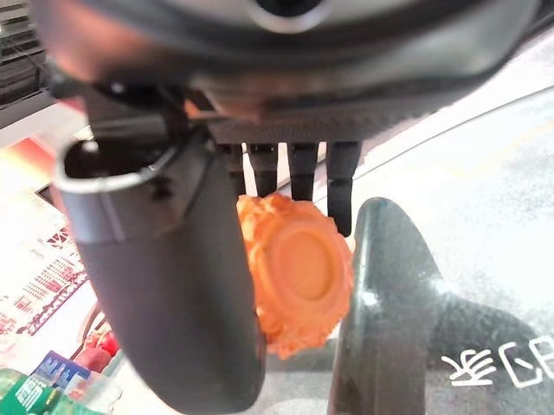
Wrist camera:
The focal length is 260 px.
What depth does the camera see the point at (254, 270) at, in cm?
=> 9.4 cm or so.
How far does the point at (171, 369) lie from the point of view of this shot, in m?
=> I'd estimate 0.061 m.
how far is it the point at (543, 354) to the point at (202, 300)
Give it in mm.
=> About 159 mm, straight-line.
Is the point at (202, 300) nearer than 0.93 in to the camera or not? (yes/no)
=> no
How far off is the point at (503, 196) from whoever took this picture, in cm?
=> I'd say 19.4 cm.
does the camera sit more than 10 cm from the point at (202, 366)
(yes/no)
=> no
